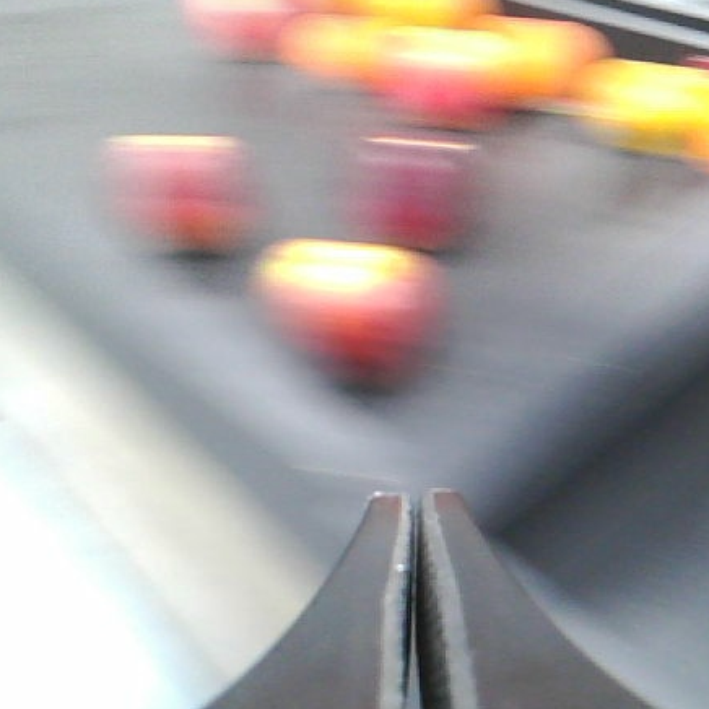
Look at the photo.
- side-to-side offset of the red apple at (358,304) from fingertips
I need it in centimetres. No need to be exact. Count right as positive.
= -2
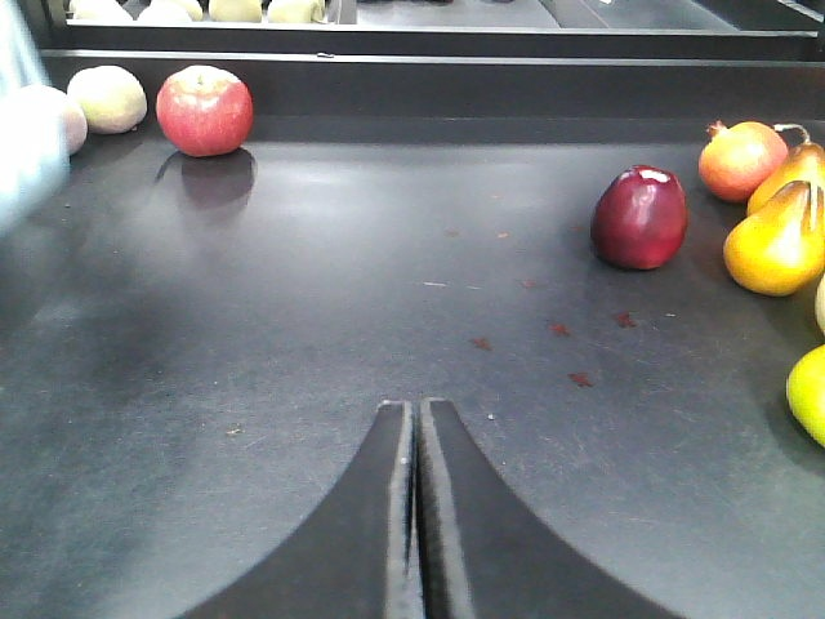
- side-to-side offset of the lemon at (806,379) from fingertips
I need it in centimetres. No need to be exact. Use signs: + is right.
= +25
